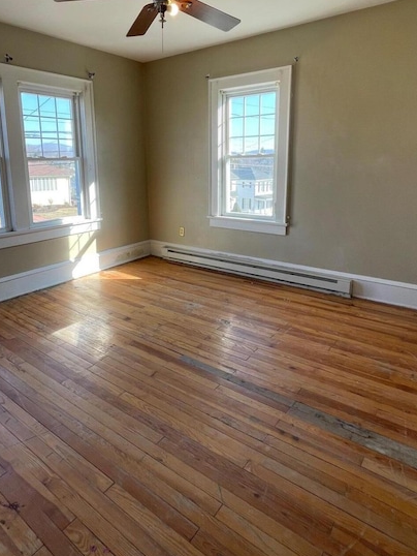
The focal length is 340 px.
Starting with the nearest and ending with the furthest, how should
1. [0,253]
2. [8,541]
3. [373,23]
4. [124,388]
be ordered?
1. [8,541]
2. [124,388]
3. [373,23]
4. [0,253]

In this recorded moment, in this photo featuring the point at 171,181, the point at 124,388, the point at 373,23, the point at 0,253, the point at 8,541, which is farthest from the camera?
the point at 171,181

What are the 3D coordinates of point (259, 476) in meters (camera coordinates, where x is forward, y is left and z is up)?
(1.74, -0.23, -0.88)

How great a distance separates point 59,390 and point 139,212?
3221 mm

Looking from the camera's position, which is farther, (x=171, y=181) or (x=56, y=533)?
(x=171, y=181)

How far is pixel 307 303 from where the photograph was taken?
141 inches

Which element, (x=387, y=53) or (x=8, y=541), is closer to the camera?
(x=8, y=541)

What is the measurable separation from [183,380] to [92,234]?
2763mm

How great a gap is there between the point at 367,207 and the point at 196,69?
8.78 ft

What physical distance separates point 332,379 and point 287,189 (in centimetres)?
214

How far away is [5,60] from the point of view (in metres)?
3.04

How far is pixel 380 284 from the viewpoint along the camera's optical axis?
3.54 metres

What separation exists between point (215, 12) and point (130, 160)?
2831mm

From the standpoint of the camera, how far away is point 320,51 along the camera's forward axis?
318 centimetres

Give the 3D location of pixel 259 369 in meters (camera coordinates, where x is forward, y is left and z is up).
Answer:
(2.52, -0.35, -0.60)

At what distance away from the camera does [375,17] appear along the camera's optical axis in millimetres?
2848

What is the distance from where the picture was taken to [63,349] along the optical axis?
108 inches

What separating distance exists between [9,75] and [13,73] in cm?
5

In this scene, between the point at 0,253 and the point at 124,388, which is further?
the point at 0,253

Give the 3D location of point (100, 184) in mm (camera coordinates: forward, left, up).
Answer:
(4330, 1451, 1282)

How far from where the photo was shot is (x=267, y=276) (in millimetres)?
4135

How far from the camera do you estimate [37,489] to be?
165 cm

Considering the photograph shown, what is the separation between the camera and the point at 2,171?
3.34 m
